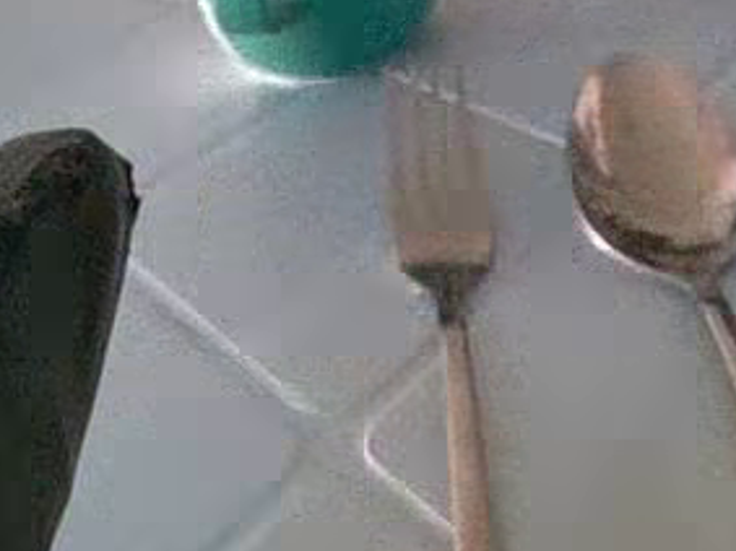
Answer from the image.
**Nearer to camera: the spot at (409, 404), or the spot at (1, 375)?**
The spot at (1, 375)

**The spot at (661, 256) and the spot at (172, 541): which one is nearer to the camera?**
The spot at (172, 541)

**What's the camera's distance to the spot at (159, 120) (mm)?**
303mm

